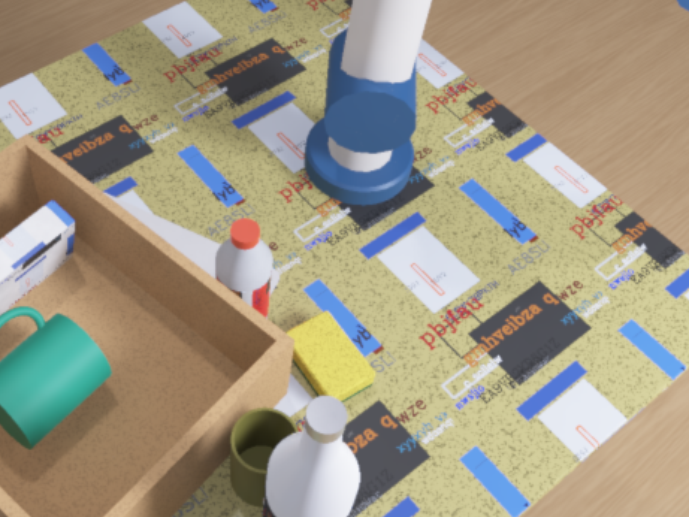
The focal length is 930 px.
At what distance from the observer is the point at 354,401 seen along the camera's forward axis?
3.368 ft

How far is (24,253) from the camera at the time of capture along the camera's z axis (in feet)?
3.19

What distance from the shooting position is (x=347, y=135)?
1.08 meters

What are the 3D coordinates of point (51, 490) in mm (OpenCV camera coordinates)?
(-295, 235, 927)

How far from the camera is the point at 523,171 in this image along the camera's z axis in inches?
48.77

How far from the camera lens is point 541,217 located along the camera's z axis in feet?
3.93

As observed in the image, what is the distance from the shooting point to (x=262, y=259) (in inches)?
37.54

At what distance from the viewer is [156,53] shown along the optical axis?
129.1 centimetres

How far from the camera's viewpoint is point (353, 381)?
3.307 feet

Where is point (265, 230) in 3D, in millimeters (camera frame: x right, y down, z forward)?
(-97, -34, 1139)

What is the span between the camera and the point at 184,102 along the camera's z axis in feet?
4.08

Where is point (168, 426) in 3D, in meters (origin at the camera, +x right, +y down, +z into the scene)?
(-0.186, 0.178, 0.980)
